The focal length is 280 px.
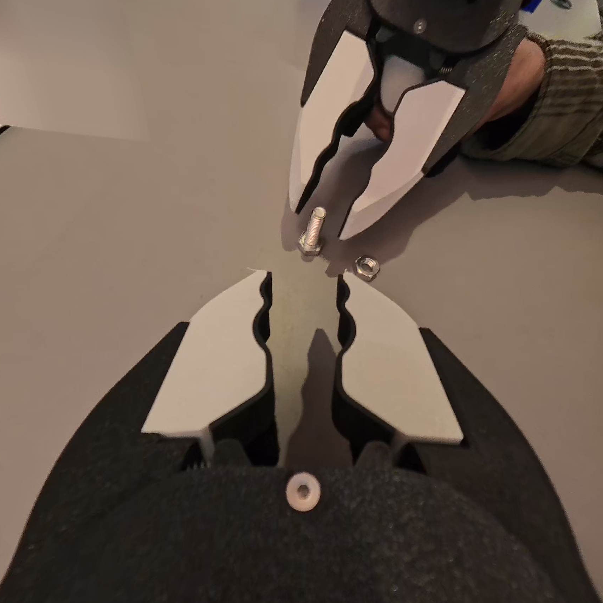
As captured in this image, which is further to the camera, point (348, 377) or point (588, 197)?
point (588, 197)

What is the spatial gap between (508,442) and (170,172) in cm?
24.4

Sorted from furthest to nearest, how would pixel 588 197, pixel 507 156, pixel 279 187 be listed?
1. pixel 588 197
2. pixel 507 156
3. pixel 279 187

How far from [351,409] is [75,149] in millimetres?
263

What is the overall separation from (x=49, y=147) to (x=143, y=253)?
112 millimetres

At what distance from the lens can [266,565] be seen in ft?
0.139

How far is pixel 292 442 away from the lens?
16.2 cm

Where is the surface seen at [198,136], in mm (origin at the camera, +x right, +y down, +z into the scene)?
(-82, -133, 228)

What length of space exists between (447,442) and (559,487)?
0.609 feet

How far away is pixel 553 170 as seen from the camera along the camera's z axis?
0.892ft

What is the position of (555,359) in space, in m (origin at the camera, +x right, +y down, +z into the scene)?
(0.182, 0.041, 0.201)

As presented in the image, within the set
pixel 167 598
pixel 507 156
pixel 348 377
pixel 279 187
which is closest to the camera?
pixel 167 598

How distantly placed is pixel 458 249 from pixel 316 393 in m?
0.161

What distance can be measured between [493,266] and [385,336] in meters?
0.188

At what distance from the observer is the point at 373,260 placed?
20.4 centimetres

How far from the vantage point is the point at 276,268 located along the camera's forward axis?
0.648 ft

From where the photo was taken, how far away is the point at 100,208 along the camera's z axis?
0.195 metres

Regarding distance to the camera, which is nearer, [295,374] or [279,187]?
[295,374]

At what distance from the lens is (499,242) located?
9.14 inches

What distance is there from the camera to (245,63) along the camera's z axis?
0.871ft

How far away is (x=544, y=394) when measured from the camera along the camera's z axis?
0.191m

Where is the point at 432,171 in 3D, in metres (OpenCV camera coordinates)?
(0.103, -0.101, 0.218)

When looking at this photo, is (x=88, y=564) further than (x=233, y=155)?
No
